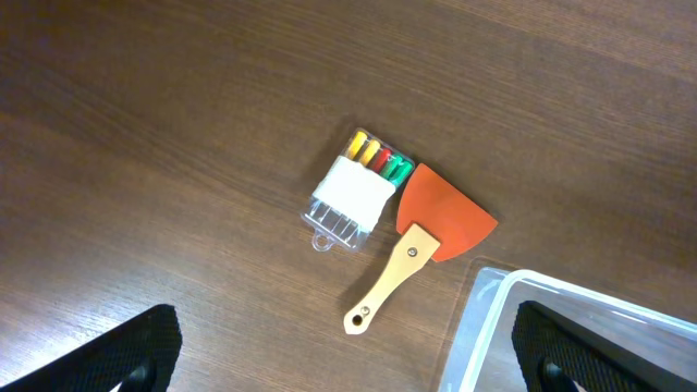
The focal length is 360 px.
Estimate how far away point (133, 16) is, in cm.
40.7
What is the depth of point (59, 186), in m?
0.40
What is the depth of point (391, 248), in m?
0.37
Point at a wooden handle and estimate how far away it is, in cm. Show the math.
Position in the image: (417, 245)
Edge pixels: (348, 334), (427, 233)
Span in pixels = √((427 - 348)² + (334 - 233)²) = 128 px
Real span ≈ 12.9 cm
Depth = focal length · real span / span in pixels = 360 · 12.9 / 128 = 36.3 cm
